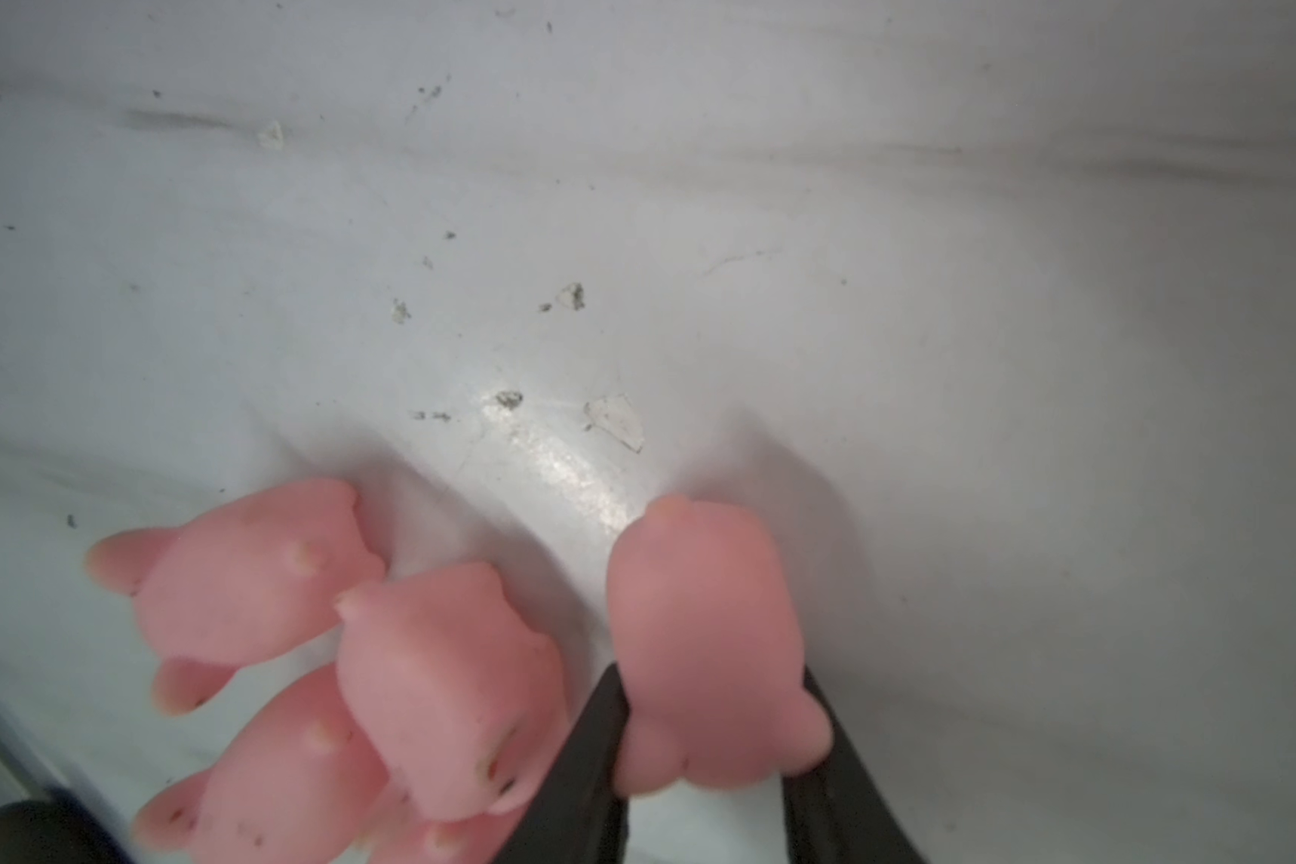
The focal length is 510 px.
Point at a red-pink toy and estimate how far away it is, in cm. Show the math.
Location: (235, 581)
Endpoints: (212, 511), (283, 654)
Span in the image = √((283 - 212)² + (654 - 511)²) = 160 px
True span ≈ 2.9 cm
Distance = focal length · true span / span in the image = 510 · 2.9 / 160 = 9.2 cm
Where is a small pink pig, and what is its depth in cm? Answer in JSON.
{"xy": [452, 681], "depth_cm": 8.6}
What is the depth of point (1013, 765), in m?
0.093
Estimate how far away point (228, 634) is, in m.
0.095
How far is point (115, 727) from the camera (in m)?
0.136
